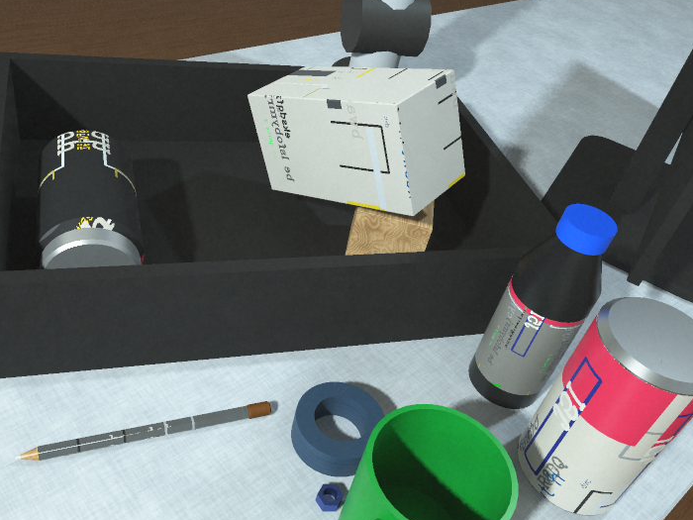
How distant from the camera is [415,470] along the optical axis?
382 mm

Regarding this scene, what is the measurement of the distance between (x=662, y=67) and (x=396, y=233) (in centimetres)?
70.4

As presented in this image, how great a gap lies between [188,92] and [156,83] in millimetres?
27

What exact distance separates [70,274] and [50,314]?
0.027 metres

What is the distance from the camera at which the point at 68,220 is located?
41.1cm

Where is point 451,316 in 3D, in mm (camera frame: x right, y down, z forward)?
(73, 39, 482)

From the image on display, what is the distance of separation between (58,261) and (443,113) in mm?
258

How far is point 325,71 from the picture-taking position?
0.510 metres

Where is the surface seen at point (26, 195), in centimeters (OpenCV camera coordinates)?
(-24.2, -4.9, 51.6)

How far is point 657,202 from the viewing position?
1.649 ft

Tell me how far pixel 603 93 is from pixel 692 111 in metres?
0.316

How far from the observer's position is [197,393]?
1.365 feet

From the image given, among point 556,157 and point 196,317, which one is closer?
point 196,317

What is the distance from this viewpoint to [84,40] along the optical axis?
2180mm

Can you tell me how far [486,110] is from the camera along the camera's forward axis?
78.7cm

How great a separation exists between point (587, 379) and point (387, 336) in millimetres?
152

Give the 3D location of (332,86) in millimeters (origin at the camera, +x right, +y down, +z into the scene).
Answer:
(-10, -118, 472)

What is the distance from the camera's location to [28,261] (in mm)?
465

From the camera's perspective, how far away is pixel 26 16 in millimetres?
2223
